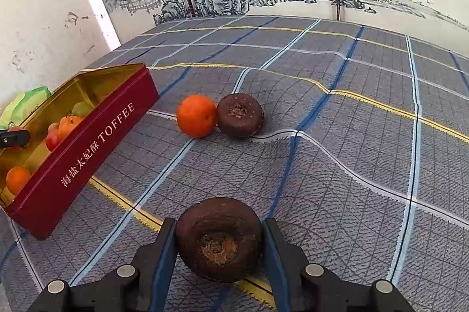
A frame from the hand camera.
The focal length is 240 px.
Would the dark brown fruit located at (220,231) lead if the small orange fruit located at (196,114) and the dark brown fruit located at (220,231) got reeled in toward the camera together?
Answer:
Yes
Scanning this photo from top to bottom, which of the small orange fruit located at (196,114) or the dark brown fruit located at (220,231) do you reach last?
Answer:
The dark brown fruit
